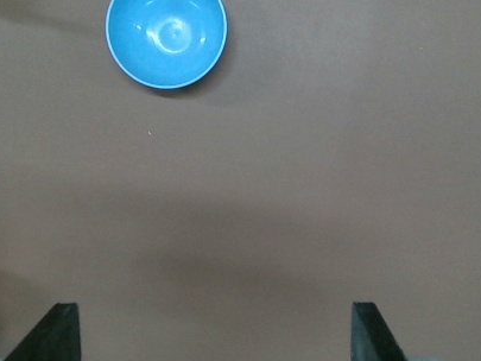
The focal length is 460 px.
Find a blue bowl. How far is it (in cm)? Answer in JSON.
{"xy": [166, 17], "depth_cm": 54.0}
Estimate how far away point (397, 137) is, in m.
0.56
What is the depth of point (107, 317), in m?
0.59
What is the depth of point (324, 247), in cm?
57.1
